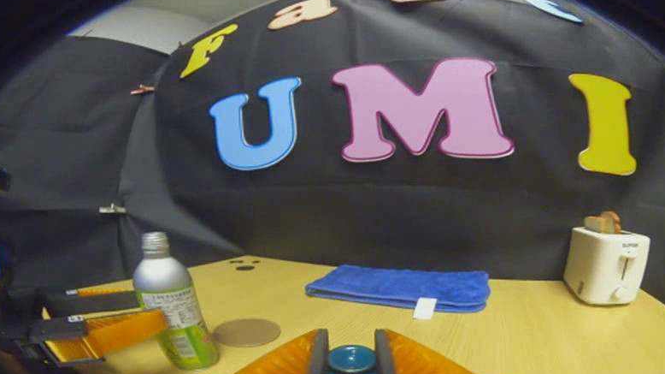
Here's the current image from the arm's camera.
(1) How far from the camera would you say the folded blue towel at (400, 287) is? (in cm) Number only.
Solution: 42.0
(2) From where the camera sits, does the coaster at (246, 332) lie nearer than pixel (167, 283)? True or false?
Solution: false
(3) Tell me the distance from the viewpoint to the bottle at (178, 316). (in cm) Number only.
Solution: 18.3
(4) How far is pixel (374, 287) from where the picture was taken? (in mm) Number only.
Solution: 432
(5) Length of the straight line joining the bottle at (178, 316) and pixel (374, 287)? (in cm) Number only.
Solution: 34.8
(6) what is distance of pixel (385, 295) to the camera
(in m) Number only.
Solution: 0.390
